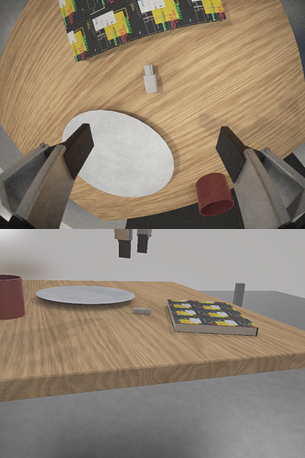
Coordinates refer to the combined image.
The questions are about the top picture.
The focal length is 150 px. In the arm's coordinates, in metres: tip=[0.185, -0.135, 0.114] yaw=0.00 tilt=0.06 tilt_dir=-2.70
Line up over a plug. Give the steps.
Plug: pixel (150, 79)
Going straight down, the gripper lands at: (160, 90)
Gap right in the picture ≈ -0.016 m
Gap up in the picture ≈ 0.019 m
Picture right, in the arm's axes = (cos(yaw), sin(yaw)) = (cos(0.00), sin(0.00)) = (1.000, 0.000)
Picture up, in the arm's axes = (-sin(yaw), cos(yaw)) = (0.000, 1.000)
Move = gap right × picture right + gap up × picture up = -0.016 × (1.000, 0.000) + 0.019 × (0.000, 1.000) = (-0.016, 0.019) m
Target = tip + move = (0.185, -0.135) + (-0.016, 0.019) = (0.169, -0.116) m
Length of the move = √((-0.016)² + 0.019²) = 0.025 m
Lined up to begin with (within 0.02 m)? 0.025 ≥ 0.02, so no
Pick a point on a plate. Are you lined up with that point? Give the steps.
Plate: pixel (123, 154)
Going straight down, the gripper lands at: (160, 90)
Gap right in the picture ≈ -0.072 m
Gap up in the picture ≈ -0.137 m
Picture right, in the arm's axes = (cos(yaw), sin(yaw)) = (cos(0.00), sin(0.00)) = (1.000, 0.000)
Picture up, in the arm's axes = (-sin(yaw), cos(yaw)) = (0.000, 1.000)
Move = gap right × picture right + gap up × picture up = -0.072 × (1.000, 0.000) + (-0.137) × (0.000, 1.000) = (-0.072, -0.137) m
Target = tip + move = (0.185, -0.135) + (-0.072, -0.137) = (0.113, -0.272) m
Length of the move = √((-0.072)² + (-0.137)²) = 0.155 m
Lined up (within 0.02 m)? 0.155 ≥ 0.02, so no
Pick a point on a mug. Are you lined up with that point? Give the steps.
Mug: pixel (212, 192)
Going straight down, the gripper lands at: (160, 90)
Gap right in the picture ≈ 0.120 m
Gap up in the picture ≈ -0.191 m
Picture right, in the arm's axes = (cos(yaw), sin(yaw)) = (cos(0.00), sin(0.00)) = (1.000, 0.000)
Picture up, in the arm's axes = (-sin(yaw), cos(yaw)) = (0.000, 1.000)
Move = gap right × picture right + gap up × picture up = 0.120 × (1.000, 0.000) + (-0.191) × (0.000, 1.000) = (0.120, -0.191) m
Target = tip + move = (0.185, -0.135) + (0.120, -0.191) = (0.305, -0.326) m
Length of the move = √(0.120² + (-0.191)²) = 0.226 m
Lined up (within 0.02 m)? 0.226 ≥ 0.02, so no
